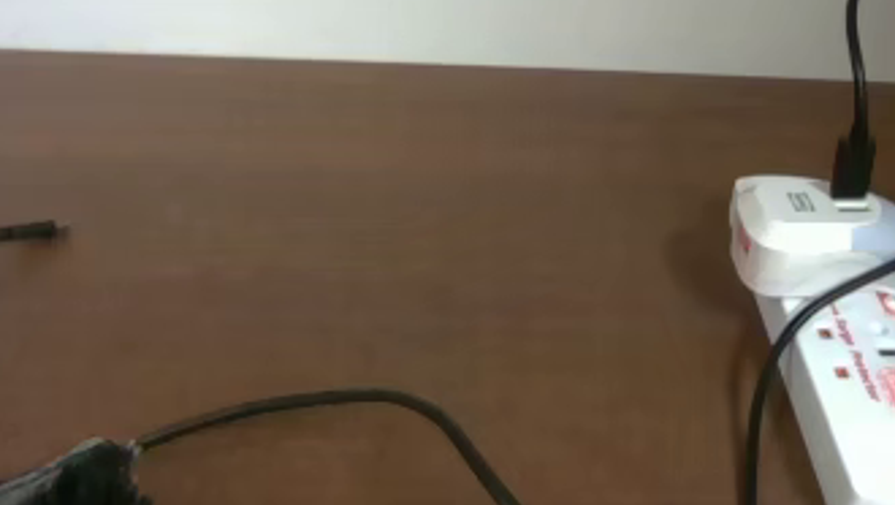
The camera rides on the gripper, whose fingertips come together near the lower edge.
<question>So is the socket at 877,381 left of the fingers, or right of them?</question>
<answer>right</answer>
<question>Along the viewing direction, how far away is the socket at 877,381? Roughly is fine.</question>
<answer>326 mm</answer>
